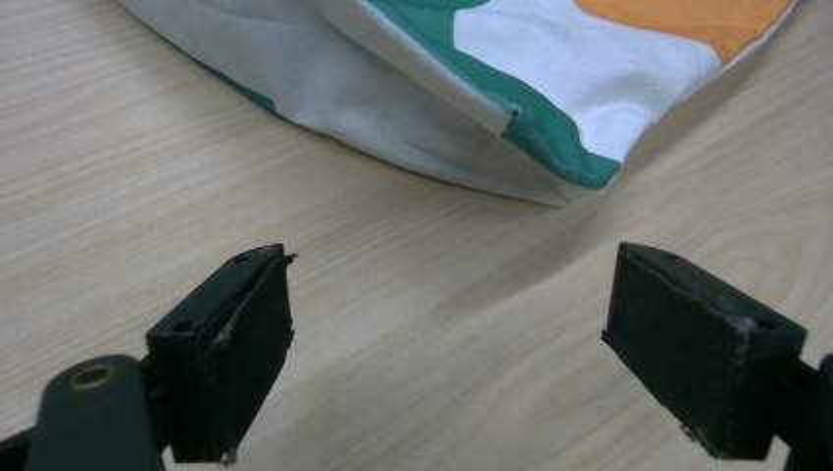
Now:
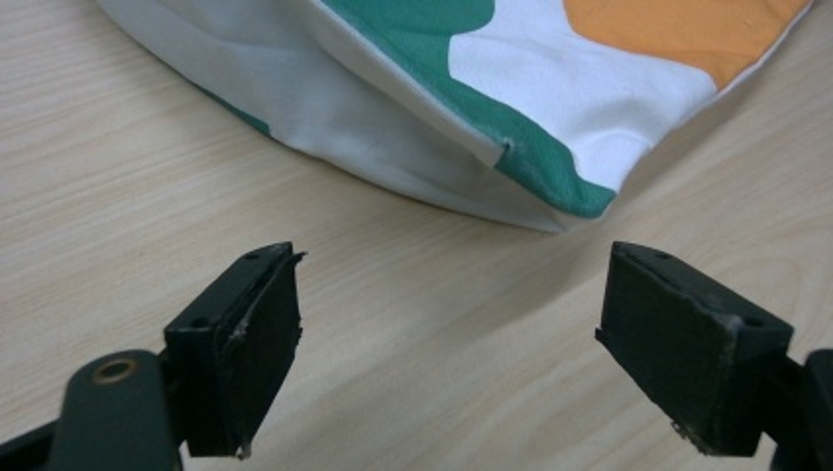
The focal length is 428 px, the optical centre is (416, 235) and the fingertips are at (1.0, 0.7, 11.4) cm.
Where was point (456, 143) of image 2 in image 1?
[463, 113]
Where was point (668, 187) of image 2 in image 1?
[672, 161]
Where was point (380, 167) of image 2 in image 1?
[385, 142]
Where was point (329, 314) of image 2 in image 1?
[336, 286]
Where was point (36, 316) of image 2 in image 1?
[48, 289]
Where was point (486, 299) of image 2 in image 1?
[491, 270]
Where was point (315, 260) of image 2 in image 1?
[321, 233]
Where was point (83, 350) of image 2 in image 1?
[96, 321]
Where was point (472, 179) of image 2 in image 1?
[478, 153]
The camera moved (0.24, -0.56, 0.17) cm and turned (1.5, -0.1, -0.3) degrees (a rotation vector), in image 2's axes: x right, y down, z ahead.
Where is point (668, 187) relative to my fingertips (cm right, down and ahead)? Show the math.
Same point in image 1: (672, 161)
Lens distortion: small
With the camera's turn undone = (672, 161) rotated by (-1.5, 0.1, 0.3) degrees = (672, 174)
Parallax in y = 174 − 187 = -13 px
Pixels from centre = 174 − 235 = -61 px
Depth = (focal length × move down − pixels from centre × move ahead) ÷ parallax = (428 × (-0.56) − (-61) × 0.17) ÷ (-13) = (-239.68 − (-10.37)) ÷ (-13) = -229.31 ÷ (-13) = 17.6 cm
Right of the camera = (x − centre x) × depth ÷ focal length = (668 − 416) × 17.6 ÷ 428 = 10.4 cm
Down from the camera = (y − centre y) × depth ÷ focal length = (187 − 235) × 17.6 ÷ 428 = -2.0 cm
From the fingertips = (right, down, depth) − fingertips = (10.4, -2.0, 17.6) − (1.0, 0.7, 11.4) = (9.4, -2.7, 6.2) cm
If I closed now, would that point be between the fingertips? no
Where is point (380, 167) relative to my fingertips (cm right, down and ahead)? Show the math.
Same point in image 1: (385, 142)
Lens distortion: small
With the camera's turn undone = (385, 142) rotated by (-1.5, 0.1, 0.3) degrees = (386, 154)
Parallax in y = 154 − 167 = -13 px
Pixels from centre = 154 − 235 = -81 px
Depth = (focal length × move down − pixels from centre × move ahead) ÷ parallax = (428 × (-0.56) − (-81) × 0.17) ÷ (-13) = (-239.68 − (-13.77)) ÷ (-13) = -225.91 ÷ (-13) = 17.4 cm
Right of the camera = (x − centre x) × depth ÷ focal length = (380 − 416) × 17.4 ÷ 428 = -1.5 cm
Down from the camera = (y − centre y) × depth ÷ focal length = (167 − 235) × 17.4 ÷ 428 = -2.8 cm
From the fingertips = (right, down, depth) − fingertips = (-1.5, -2.8, 17.4) − (1.0, 0.7, 11.4) = (-2.5, -3.5, 6.0) cm
If I closed now, would that point be between the fingertips? no
